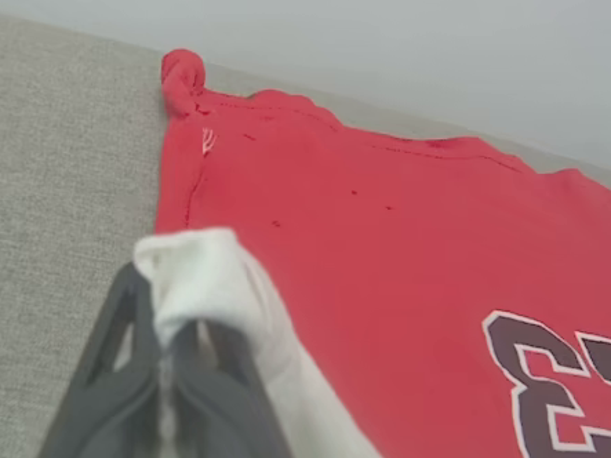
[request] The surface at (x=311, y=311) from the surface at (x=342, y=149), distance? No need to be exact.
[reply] 0.14 metres
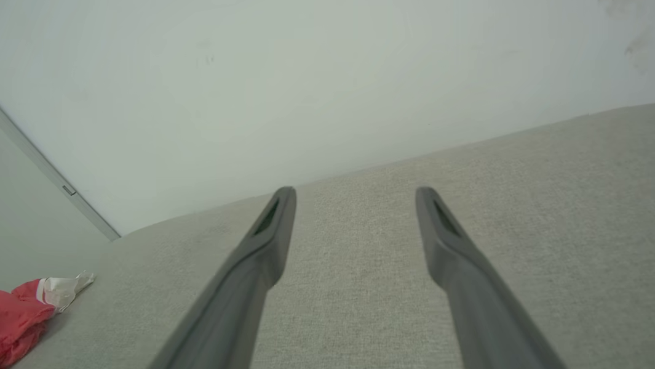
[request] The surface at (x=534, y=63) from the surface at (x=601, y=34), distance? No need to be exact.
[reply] 0.11 metres
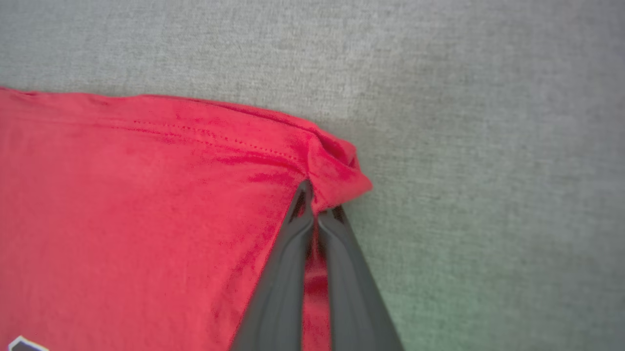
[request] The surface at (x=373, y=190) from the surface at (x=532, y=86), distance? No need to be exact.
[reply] 0.08 metres
